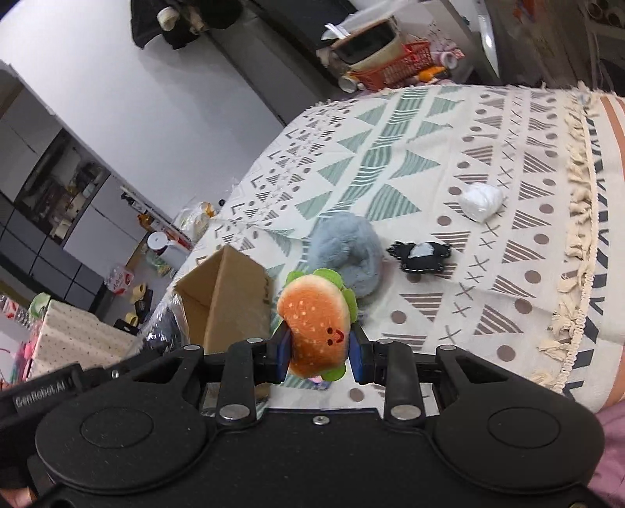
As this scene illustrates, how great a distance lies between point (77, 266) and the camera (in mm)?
2226

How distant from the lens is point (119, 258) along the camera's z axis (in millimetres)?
2204

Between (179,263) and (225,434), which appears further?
(179,263)

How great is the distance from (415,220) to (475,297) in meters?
0.127

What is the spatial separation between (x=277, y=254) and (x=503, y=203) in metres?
0.338

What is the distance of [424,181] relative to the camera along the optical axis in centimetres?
35.7

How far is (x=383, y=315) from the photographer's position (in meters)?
0.298

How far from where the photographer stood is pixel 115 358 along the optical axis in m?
0.688

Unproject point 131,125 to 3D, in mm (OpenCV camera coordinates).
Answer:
(-952, -662, 1127)

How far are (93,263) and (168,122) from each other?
1640mm

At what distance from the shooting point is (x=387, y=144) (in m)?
0.453

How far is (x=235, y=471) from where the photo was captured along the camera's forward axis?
0.039m

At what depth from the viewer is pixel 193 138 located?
1.380 metres

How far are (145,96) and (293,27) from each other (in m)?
0.993

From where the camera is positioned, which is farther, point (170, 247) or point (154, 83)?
point (170, 247)

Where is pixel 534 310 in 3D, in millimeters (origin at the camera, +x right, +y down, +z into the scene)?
(188, 47, 202)

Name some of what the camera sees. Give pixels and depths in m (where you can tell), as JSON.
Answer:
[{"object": "plush burger", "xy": [316, 320], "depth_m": 0.125}, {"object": "fluffy grey plush", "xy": [347, 250], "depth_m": 0.278}, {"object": "cardboard box", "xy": [230, 297], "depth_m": 0.336}, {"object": "patterned cloth", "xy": [578, 219]}, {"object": "black-and-white plush", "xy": [420, 254], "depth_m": 0.282}, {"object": "white wad", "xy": [480, 201], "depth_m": 0.274}]

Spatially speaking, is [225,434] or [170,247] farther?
[170,247]
